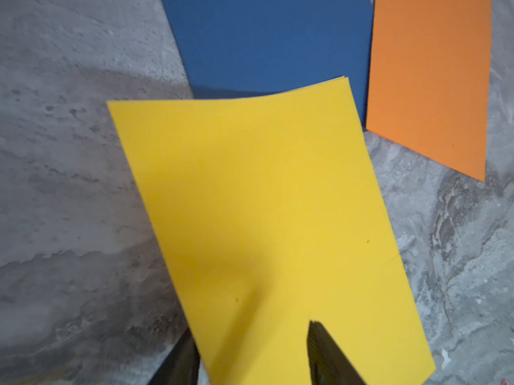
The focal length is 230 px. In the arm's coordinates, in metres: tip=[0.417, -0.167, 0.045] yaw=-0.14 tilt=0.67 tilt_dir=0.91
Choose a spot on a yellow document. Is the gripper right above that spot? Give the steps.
Yellow document: pixel (254, 175)
Where the gripper would land: (244, 321)
Offset right in the picture: about 0.006 m
Offset up in the picture: about 0.064 m
Picture right, in the arm's axes = (cos(yaw), sin(yaw)) = (cos(-0.14), sin(-0.14)) = (0.990, -0.140)
Picture up, in the arm's axes = (-sin(yaw), cos(yaw)) = (0.140, 0.990)
Move = offset right * picture right + offset up * picture up = 0.006 * (0.990, -0.140) + 0.064 * (0.140, 0.990) = (0.015, 0.063) m
Goal = tip + move = (0.417, -0.167) + (0.015, 0.063) = (0.432, -0.104) m
Length of the move = sqrt(0.015^2 + 0.063^2) = 0.065 m
Lined up (within 0.02 m)? 0.065 >= 0.02, so no
